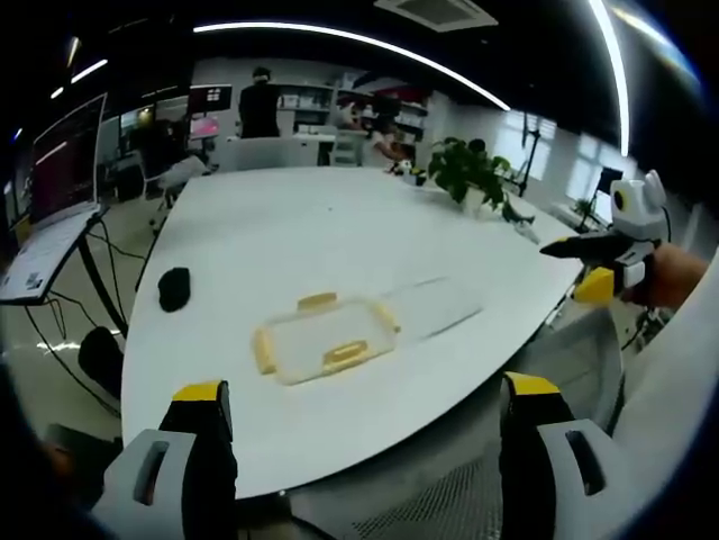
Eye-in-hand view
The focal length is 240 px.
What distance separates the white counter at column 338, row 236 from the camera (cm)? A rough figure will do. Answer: 56
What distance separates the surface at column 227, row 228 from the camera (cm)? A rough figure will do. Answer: 52
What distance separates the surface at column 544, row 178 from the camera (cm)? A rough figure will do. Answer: 379
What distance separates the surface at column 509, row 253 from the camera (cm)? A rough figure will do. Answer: 67
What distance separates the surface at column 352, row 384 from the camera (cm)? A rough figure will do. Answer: 27
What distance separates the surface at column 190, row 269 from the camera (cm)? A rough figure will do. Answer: 38
